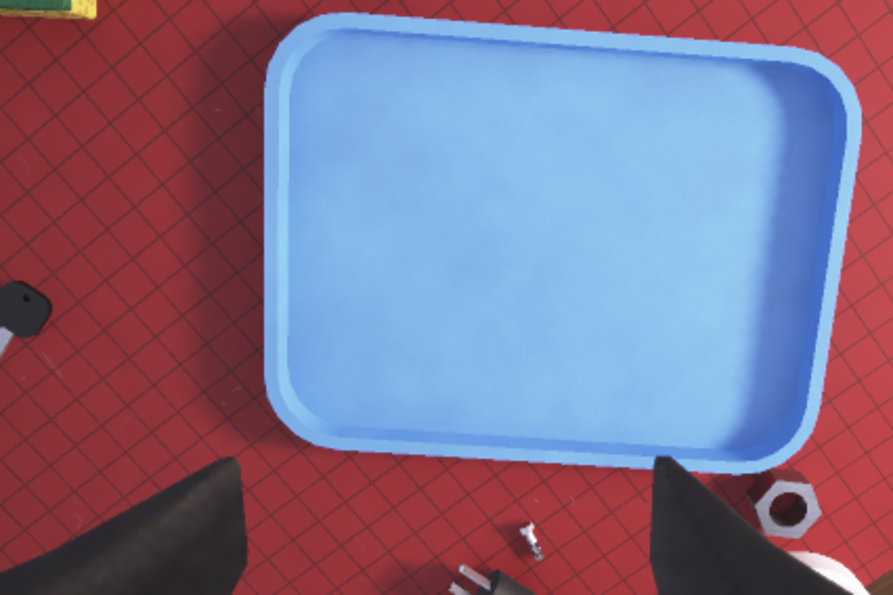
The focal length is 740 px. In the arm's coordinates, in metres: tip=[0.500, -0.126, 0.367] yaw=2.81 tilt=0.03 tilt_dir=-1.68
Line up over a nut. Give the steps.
Nut: at (793, 514)
Where the gripper would land: (505, 247)
Error right in the picture: about 0.159 m
Error up in the picture: about -0.149 m
Picture right, in the arm's axes = (cos(yaw), sin(yaw)) = (cos(2.81), sin(2.81)) = (-0.946, 0.326)
Picture up, in the arm's axes = (-sin(yaw), cos(yaw)) = (-0.326, -0.946)
Move = error right * picture right + error up * picture up = 0.159 * (-0.946, 0.326) + (-0.149) * (-0.326, -0.946) = (-0.102, 0.193) m
New position = tip + move = (0.500, -0.126) + (-0.102, 0.193) = (0.398, 0.067) m
Distance to move = sqrt((-0.102)^2 + 0.193^2) = 0.218 m
Lined up to begin with (within 0.02 m)? 0.218 >= 0.02, so no
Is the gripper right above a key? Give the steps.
Key: at (22, 313)
Where the gripper would land: (505, 247)
Error right in the picture: about -0.252 m
Error up in the picture: about -0.035 m
Picture right, in the arm's axes = (cos(yaw), sin(yaw)) = (cos(2.81), sin(2.81)) = (-0.946, 0.326)
Picture up, in the arm's axes = (-sin(yaw), cos(yaw)) = (-0.326, -0.946)
Move = error right * picture right + error up * picture up = -0.252 * (-0.946, 0.326) + (-0.035) * (-0.326, -0.946) = (0.250, -0.049) m
New position = tip + move = (0.500, -0.126) + (0.250, -0.049) = (0.750, -0.175) m
Distance to move = sqrt(0.250^2 + (-0.049)^2) = 0.255 m
Lined up (within 0.02 m)? 0.255 >= 0.02, so no
